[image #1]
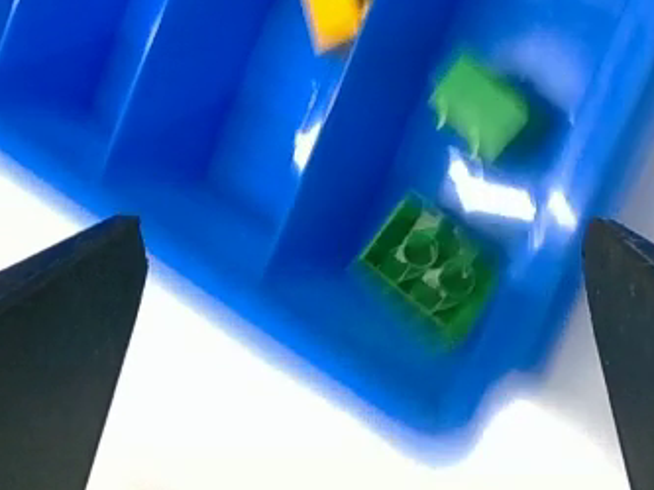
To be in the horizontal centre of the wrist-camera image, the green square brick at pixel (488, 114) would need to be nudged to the left.
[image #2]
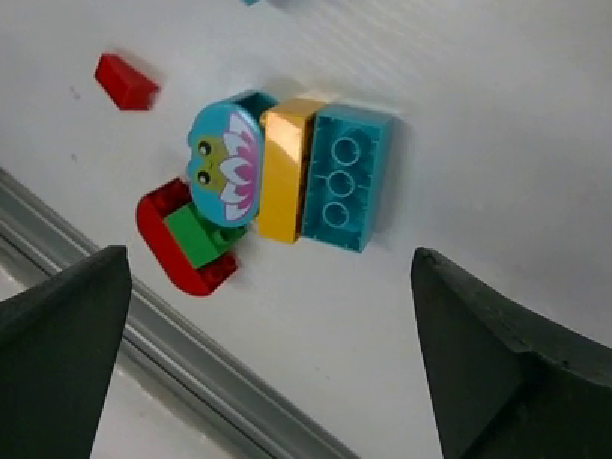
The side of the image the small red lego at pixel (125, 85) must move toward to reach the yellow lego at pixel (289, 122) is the right.
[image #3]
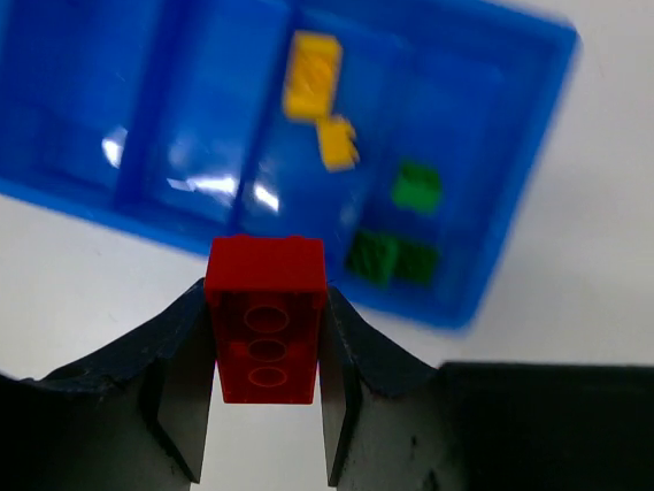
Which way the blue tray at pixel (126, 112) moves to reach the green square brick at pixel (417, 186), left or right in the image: right.
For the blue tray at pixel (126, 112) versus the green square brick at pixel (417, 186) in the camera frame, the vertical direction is up.
